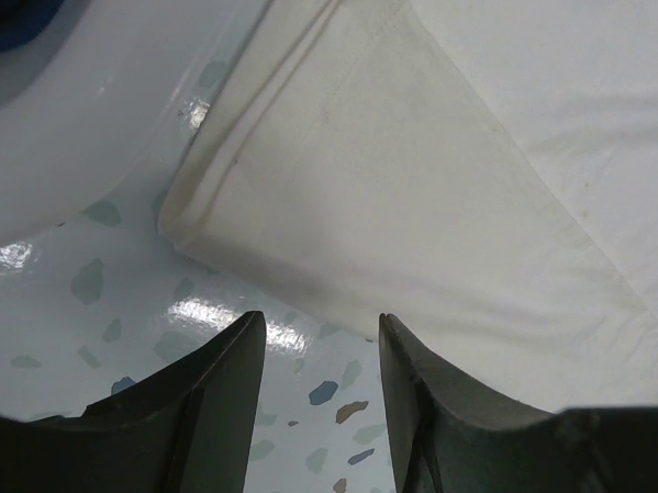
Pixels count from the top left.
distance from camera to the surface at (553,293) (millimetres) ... 266
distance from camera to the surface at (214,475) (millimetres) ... 87
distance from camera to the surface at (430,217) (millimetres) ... 209
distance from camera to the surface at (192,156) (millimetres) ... 158
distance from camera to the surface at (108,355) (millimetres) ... 164
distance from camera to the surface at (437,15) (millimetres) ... 182
